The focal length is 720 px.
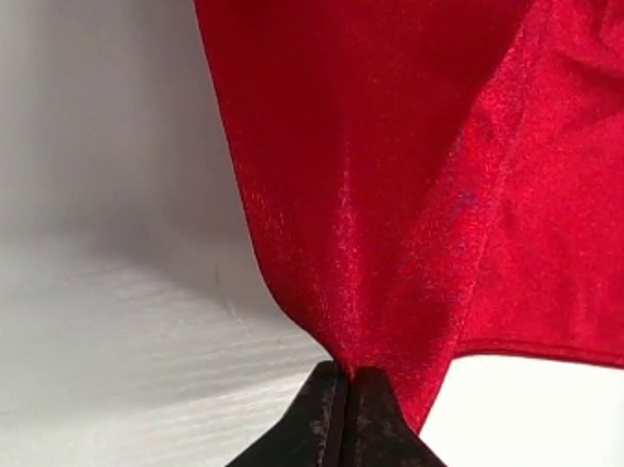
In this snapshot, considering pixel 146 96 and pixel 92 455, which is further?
pixel 92 455

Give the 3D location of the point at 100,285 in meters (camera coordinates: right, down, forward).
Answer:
(-0.056, 0.014, 0.198)

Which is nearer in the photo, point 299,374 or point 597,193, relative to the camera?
point 299,374

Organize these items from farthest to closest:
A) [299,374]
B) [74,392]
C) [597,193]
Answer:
[597,193] > [299,374] > [74,392]

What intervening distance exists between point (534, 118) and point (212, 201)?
117 millimetres

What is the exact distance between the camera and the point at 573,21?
0.238m

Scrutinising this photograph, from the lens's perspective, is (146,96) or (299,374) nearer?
(146,96)

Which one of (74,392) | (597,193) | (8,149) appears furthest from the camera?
(597,193)

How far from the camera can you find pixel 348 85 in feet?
0.673

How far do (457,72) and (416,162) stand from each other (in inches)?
1.13

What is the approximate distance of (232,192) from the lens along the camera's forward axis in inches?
8.20

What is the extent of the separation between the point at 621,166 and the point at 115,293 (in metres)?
0.197

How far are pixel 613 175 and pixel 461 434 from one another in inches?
4.75

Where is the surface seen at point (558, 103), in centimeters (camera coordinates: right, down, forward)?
(8.7, -4.6, 25.3)

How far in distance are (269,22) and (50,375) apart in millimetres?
111

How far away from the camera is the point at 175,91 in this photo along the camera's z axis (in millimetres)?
193

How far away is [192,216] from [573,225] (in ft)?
0.498

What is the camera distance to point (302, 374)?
9.33 inches

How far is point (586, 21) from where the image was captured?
0.790 feet

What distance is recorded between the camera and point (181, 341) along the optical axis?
213 millimetres

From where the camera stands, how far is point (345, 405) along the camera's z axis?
11.5 centimetres

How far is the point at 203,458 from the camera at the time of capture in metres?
0.229

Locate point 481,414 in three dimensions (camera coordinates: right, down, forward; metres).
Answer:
(0.069, 0.074, 0.284)
